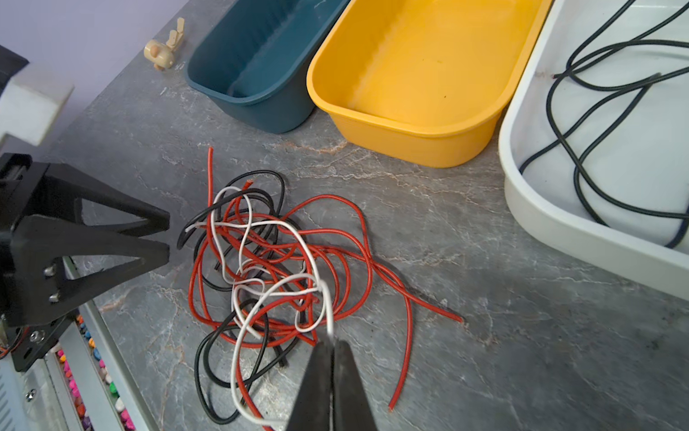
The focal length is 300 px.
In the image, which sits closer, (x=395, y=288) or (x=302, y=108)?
(x=395, y=288)

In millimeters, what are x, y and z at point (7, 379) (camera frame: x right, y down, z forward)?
(-349, 158, 311)

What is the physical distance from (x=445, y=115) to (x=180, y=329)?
0.981ft

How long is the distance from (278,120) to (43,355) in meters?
0.334

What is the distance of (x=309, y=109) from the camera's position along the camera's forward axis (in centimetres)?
31.3

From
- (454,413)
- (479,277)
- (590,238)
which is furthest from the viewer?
(479,277)

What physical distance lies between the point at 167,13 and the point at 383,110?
578 mm

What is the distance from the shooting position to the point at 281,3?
0.393 meters

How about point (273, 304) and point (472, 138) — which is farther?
point (273, 304)

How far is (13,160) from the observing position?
0.189 meters

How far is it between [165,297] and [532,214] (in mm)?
313

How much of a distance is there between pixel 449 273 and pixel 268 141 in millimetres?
225

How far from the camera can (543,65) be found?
206mm

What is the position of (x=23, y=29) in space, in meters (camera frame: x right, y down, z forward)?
(-0.523, -0.281, 0.440)

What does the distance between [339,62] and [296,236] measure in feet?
0.529

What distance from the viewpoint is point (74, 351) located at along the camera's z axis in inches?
11.93

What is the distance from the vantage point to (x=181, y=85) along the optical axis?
1.435ft

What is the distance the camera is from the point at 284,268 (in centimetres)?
26.0

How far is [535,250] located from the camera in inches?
8.45

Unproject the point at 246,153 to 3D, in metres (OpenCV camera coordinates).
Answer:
(-0.112, -0.066, 0.335)

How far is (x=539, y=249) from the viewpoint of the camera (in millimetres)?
214

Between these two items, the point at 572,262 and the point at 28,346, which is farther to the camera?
the point at 28,346

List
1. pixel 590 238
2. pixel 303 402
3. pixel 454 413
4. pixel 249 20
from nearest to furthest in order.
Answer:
pixel 303 402, pixel 590 238, pixel 454 413, pixel 249 20
